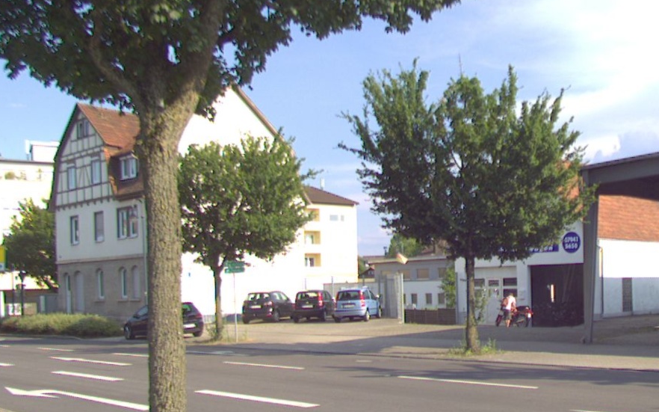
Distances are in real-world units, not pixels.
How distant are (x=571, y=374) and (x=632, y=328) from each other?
13.4 m

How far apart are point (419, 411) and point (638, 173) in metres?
12.1

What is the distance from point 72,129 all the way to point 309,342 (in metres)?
23.8

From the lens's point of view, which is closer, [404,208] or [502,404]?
[502,404]

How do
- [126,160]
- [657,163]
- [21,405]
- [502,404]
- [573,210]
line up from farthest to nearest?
[126,160] → [657,163] → [573,210] → [21,405] → [502,404]

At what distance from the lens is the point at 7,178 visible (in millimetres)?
74929

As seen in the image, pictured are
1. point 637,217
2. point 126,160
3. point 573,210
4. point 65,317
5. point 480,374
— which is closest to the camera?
point 480,374

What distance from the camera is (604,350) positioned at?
18028mm

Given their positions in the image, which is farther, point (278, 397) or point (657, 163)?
point (657, 163)

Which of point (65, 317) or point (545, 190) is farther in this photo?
point (65, 317)

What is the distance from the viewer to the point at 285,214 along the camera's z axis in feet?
88.1

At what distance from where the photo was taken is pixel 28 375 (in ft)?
57.0

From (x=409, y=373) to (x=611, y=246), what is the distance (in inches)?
763

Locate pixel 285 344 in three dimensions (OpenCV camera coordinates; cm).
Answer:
(-147, 468, 2615)

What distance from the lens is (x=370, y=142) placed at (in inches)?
782

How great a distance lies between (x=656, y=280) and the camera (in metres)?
33.9

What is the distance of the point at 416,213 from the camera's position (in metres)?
19.7

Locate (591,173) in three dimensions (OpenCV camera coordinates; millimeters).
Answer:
(7181, -897, 19845)

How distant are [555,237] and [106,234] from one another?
28827 mm

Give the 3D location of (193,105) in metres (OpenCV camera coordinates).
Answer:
(-0.76, -0.55, 4.58)

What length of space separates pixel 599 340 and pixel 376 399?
12.2m

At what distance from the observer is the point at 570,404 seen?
9.68m

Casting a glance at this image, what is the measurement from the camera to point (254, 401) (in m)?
11.2
